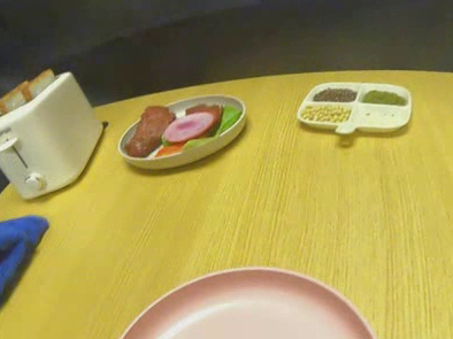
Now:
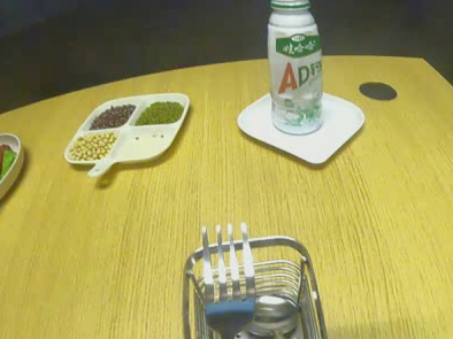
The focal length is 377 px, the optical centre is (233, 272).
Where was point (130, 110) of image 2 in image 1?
[351, 93]
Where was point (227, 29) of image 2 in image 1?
[428, 40]
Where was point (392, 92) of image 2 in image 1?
out of view
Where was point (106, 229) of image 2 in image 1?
[362, 179]
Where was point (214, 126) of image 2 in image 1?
[436, 116]
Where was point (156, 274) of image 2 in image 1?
[426, 217]
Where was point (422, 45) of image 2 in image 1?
out of view
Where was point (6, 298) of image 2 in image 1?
[249, 226]
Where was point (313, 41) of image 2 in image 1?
out of view
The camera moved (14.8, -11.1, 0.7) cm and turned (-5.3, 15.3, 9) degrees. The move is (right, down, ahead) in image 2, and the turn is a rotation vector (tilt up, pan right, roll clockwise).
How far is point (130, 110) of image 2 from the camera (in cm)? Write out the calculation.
Match in image 1: (351, 93)
Lens distortion: too large to triangulate
Depth by eye ≈ 49.2 cm
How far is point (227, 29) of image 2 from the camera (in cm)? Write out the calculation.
Match in image 1: (428, 40)
Lens distortion: too large to triangulate
Depth by eye ≈ 51.8 cm
